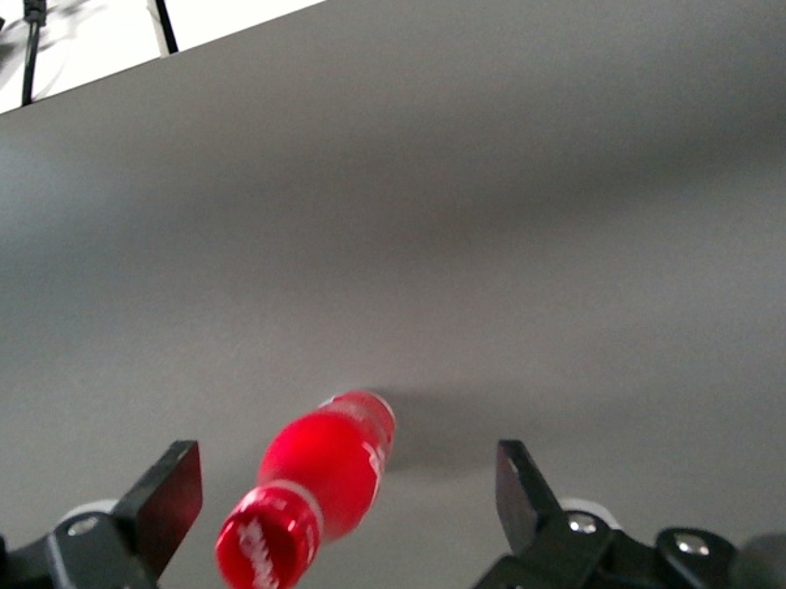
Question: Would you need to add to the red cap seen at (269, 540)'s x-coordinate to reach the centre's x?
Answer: yes

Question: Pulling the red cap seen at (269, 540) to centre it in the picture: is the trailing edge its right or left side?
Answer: left

